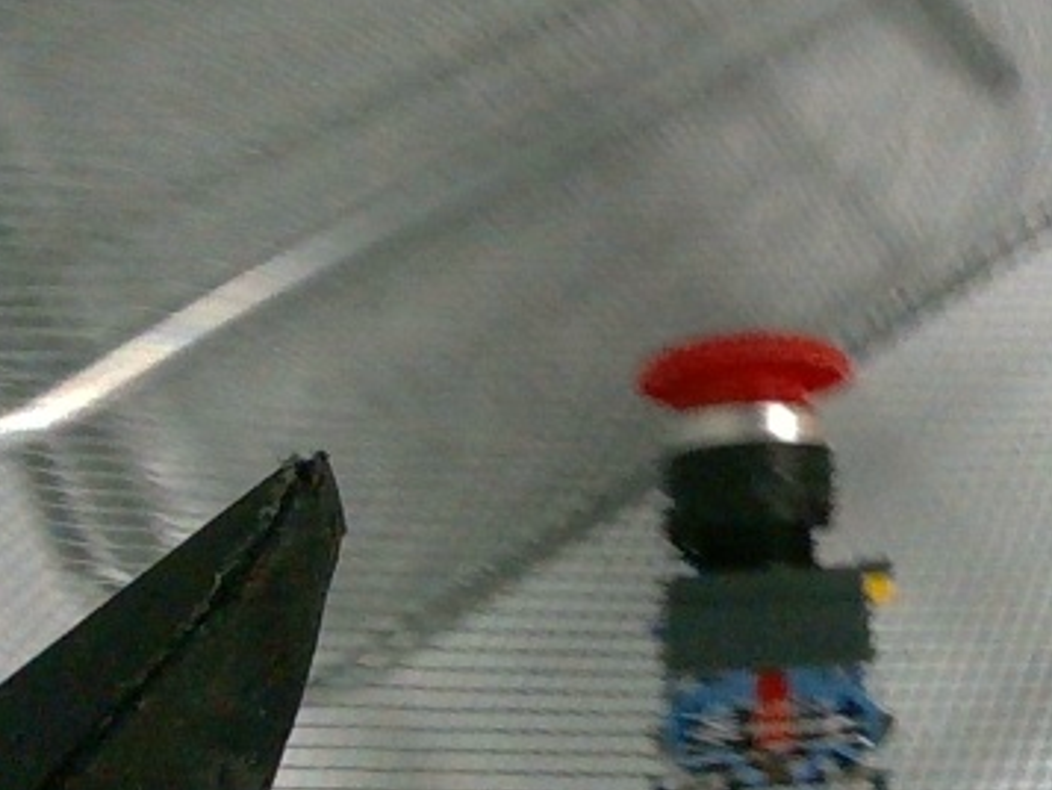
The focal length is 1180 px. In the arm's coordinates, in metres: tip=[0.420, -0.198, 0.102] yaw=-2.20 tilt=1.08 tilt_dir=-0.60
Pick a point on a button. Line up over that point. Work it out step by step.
Button: pixel (761, 632)
Spot straight below the gripper: (764, 669)
Error right in the picture ≈ 0.000 m
Error up in the picture ≈ 0.005 m
Picture right, in the arm's axes = (cos(yaw), sin(yaw)) = (cos(-2.20), sin(-2.20)) = (-0.589, -0.808)
Picture up, in the arm's axes = (-sin(yaw), cos(yaw)) = (0.808, -0.589)
Move = error right × picture right + error up × picture up = 0.000 × (-0.589, -0.808) + 0.005 × (0.808, -0.589) = (0.004, -0.003) m
Goal = tip + move = (0.420, -0.198) + (0.004, -0.003) = (0.424, -0.201) m
Distance to move = √(0.004² + (-0.003)²) = 0.005 m
Lined up before moving (within 0.02 m)? 0.005 < 0.02, so yes
